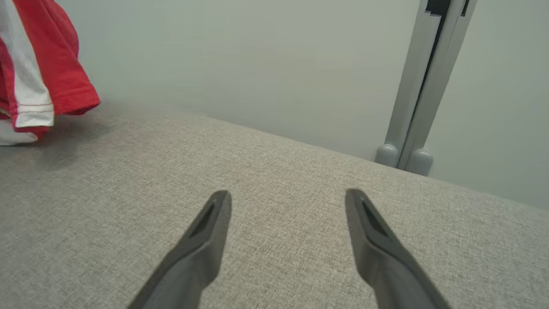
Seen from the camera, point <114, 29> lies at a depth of 68 cm.
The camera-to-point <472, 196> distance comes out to 23 cm.
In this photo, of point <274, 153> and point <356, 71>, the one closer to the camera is point <274, 153>.
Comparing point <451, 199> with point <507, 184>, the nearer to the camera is point <451, 199>.
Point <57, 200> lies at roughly 21 cm from the camera.
